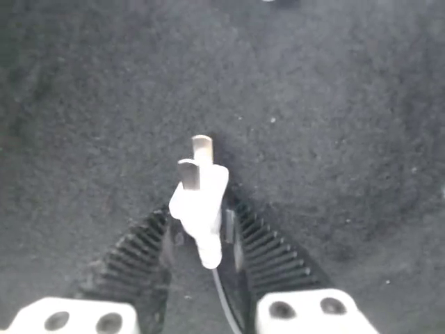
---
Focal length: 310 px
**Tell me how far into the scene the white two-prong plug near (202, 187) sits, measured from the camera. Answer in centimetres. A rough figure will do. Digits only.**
10

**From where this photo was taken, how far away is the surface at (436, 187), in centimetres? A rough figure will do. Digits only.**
11

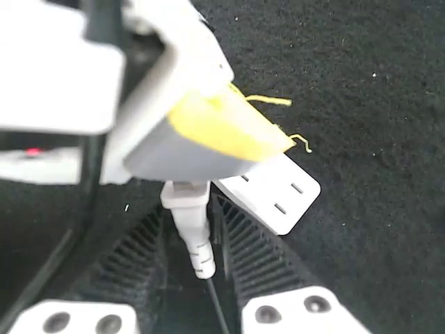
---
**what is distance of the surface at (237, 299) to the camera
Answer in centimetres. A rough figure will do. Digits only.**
8

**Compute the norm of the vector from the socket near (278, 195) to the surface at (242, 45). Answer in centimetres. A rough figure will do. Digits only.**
8

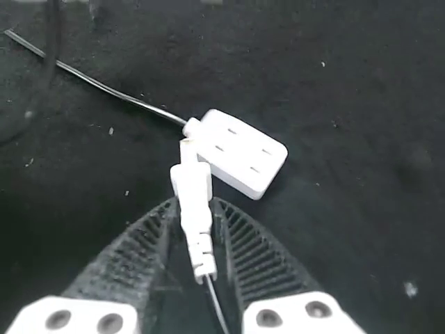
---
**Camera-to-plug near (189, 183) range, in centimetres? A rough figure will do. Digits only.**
13

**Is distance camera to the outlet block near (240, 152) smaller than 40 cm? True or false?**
true

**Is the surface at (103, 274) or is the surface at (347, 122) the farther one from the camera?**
surface at (347, 122)

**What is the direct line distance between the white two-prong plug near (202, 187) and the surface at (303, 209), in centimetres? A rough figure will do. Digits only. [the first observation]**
4

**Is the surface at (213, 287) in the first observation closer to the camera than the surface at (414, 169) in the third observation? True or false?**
true

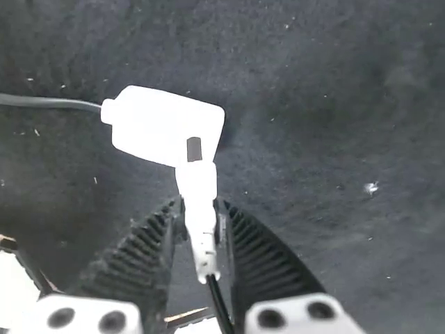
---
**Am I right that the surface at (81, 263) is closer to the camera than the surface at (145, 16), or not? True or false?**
false

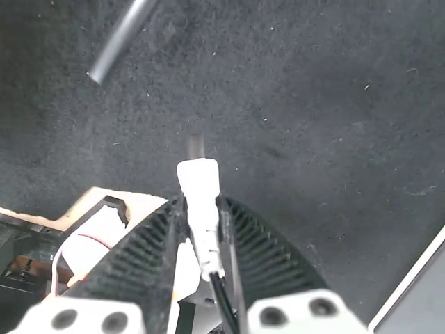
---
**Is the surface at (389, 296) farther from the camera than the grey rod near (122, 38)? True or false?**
true

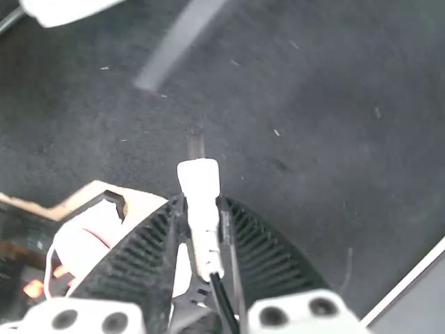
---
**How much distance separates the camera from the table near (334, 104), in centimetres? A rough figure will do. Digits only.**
18

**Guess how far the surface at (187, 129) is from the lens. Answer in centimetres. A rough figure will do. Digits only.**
20

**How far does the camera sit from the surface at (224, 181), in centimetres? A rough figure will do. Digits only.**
22

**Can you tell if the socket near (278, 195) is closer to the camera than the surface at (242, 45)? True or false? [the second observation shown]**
true

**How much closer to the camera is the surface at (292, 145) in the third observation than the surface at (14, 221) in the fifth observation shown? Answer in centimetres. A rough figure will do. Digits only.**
7

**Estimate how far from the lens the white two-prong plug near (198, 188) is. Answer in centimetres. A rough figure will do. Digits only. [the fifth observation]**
12

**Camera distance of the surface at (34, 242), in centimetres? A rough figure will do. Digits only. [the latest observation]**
26

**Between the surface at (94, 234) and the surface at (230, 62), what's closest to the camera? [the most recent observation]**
surface at (230, 62)

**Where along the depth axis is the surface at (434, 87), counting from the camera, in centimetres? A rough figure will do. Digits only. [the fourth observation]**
14

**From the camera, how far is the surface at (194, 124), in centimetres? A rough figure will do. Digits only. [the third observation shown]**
17

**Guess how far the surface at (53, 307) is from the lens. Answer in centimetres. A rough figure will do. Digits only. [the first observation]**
7

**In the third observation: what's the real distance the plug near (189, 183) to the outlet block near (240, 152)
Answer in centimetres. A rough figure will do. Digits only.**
4

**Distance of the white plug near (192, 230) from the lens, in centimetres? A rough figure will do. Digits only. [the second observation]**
12

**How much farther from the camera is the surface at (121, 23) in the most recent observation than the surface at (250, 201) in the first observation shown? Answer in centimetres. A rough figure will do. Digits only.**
5

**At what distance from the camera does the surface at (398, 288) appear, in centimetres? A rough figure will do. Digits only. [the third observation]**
16

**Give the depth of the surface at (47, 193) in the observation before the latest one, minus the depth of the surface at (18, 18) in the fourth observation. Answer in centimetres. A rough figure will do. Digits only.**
10

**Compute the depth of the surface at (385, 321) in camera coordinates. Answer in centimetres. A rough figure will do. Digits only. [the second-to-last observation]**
27

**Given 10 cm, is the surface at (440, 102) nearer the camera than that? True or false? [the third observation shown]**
false

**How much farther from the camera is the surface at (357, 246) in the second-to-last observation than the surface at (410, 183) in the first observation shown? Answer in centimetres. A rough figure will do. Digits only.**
12

